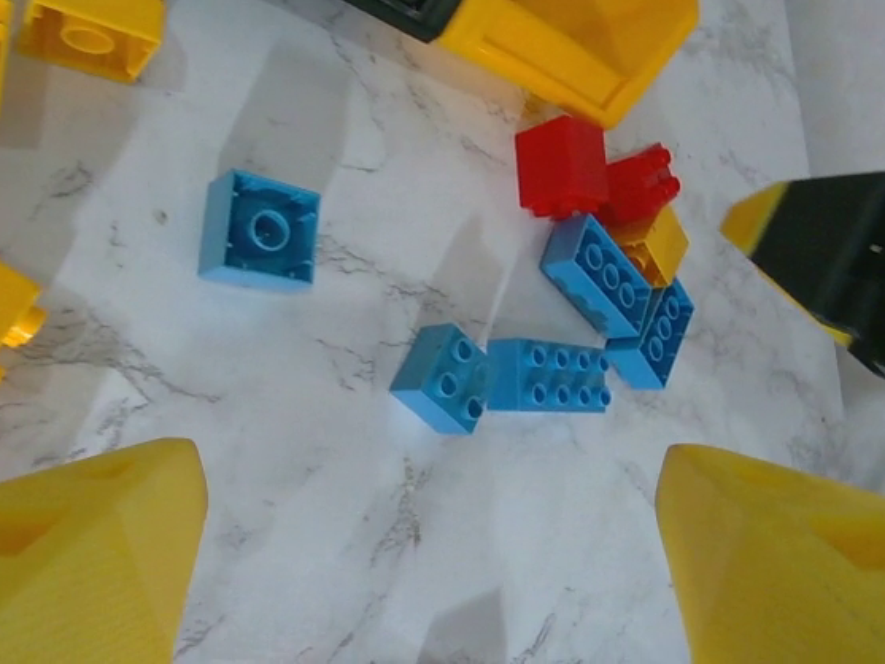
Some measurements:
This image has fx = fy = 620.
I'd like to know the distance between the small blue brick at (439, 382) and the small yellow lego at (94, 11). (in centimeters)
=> 15.7 centimeters
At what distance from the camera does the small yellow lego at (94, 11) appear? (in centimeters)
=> 16.1 centimeters
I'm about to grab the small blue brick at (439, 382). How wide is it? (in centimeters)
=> 3.4 centimeters
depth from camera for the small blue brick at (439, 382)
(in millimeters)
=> 229 millimeters
